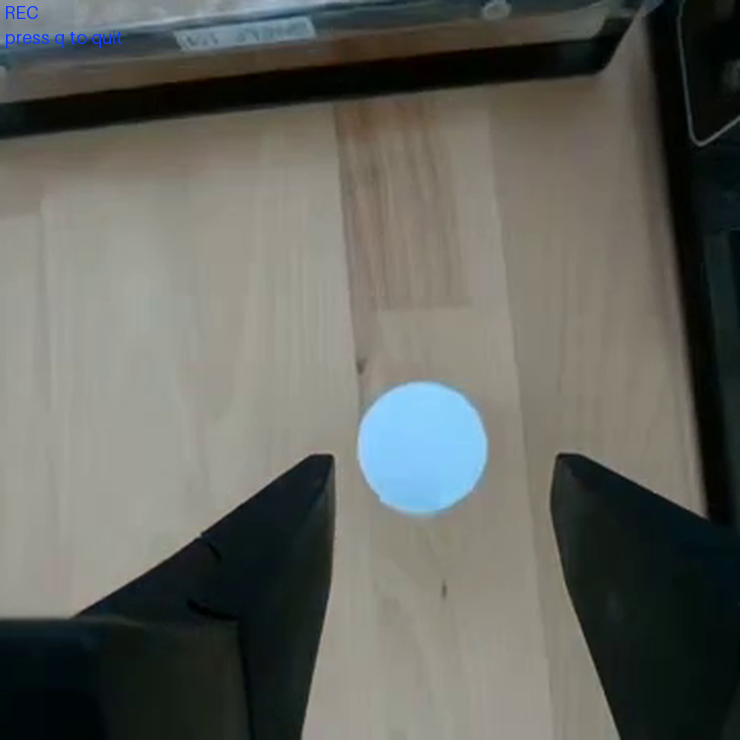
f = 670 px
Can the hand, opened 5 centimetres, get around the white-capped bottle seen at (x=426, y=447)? Yep
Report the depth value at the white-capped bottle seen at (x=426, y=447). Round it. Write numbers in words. Thirteen centimetres
